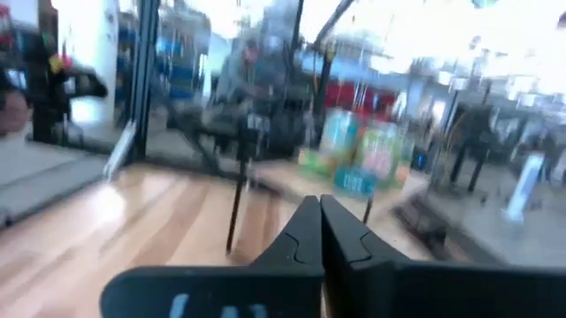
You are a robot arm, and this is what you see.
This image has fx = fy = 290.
depth to pixel (194, 34) (metres): 2.99
distance between pixel (554, 108) and pixel (194, 34) (metres): 4.49
pixel (554, 108) distance to camera (metres): 3.65
more distant: pixel (110, 30) or pixel (126, 246): pixel (110, 30)
pixel (91, 299) depth value (metres): 0.33
farther from viewpoint pixel (531, 222) vs pixel (175, 258): pixel (531, 222)
pixel (531, 222) ↔ pixel (91, 299) distance (metres): 4.84
